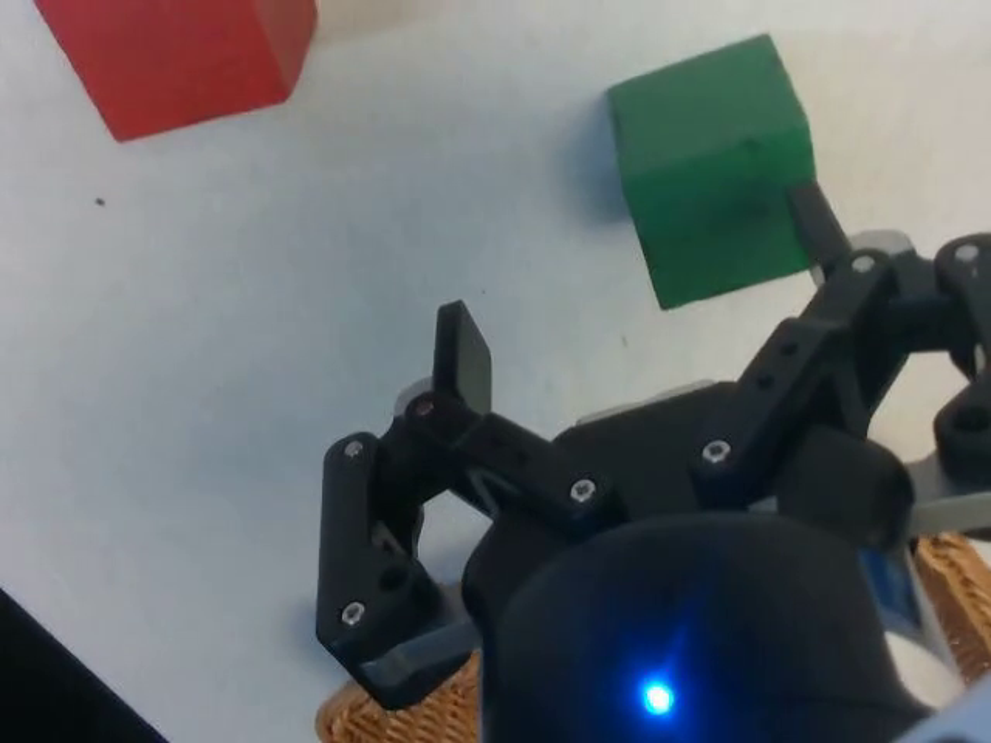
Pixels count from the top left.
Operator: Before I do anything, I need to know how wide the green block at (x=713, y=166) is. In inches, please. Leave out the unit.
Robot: 1.9
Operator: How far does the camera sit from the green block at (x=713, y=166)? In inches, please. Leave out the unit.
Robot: 9.6
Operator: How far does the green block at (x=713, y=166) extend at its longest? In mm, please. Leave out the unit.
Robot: 69
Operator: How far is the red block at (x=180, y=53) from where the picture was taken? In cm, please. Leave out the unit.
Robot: 22.5
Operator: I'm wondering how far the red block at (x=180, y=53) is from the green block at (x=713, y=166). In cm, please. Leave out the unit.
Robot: 13.4
